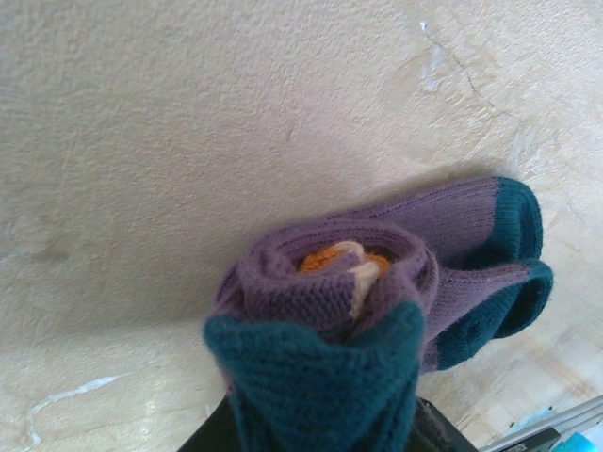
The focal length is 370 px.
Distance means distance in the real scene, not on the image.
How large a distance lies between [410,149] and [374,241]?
0.096 ft

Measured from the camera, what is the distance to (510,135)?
119 mm

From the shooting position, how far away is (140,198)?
0.07 meters

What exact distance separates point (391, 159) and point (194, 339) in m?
0.07

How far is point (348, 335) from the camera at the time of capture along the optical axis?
0.07m

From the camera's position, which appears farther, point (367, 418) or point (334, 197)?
point (334, 197)

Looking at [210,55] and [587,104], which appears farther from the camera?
[587,104]

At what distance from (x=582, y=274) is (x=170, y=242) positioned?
9.23 inches

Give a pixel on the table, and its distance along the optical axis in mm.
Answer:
[170, 113], 70 mm

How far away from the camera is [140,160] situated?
7.2 centimetres

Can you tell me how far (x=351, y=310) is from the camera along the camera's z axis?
0.07 metres

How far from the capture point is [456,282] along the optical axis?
0.322 ft

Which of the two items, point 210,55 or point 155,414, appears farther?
point 155,414

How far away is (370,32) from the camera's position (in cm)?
8.0

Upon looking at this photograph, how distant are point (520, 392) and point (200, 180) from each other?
304mm

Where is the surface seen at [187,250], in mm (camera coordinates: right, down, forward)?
(-26, 6, 86)

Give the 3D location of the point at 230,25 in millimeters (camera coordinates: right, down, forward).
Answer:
(-12, -36, 67)

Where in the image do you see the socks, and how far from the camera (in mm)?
(329, 291), 72 mm

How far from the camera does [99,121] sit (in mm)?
65
